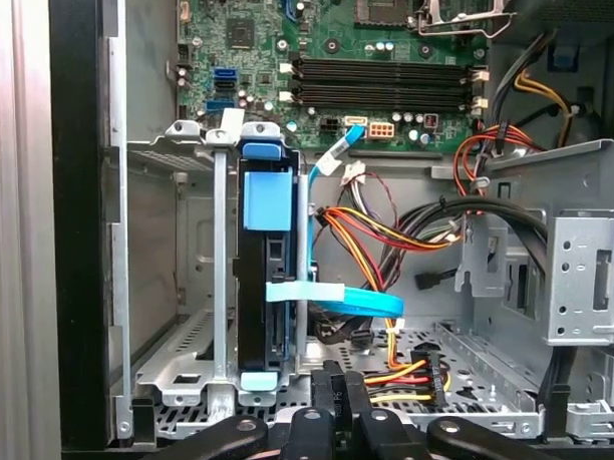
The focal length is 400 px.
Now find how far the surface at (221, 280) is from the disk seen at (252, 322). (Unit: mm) 25 mm
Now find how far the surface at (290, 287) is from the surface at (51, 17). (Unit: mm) 143 mm
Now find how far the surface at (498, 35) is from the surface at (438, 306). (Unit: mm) 225 mm
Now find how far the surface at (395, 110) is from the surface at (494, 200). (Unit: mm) 107 mm
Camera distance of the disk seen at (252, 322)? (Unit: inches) 7.3 in
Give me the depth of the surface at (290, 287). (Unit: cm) 17.3 cm
